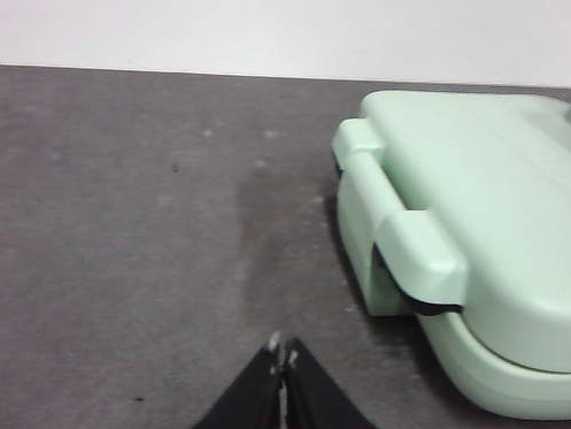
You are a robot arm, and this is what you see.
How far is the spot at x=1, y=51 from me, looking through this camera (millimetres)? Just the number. 647
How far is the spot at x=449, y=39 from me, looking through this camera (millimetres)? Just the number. 716
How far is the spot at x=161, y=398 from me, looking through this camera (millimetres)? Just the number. 248
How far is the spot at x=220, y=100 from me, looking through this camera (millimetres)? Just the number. 607
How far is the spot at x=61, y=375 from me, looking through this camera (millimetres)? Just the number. 255
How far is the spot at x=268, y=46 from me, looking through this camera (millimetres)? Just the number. 688
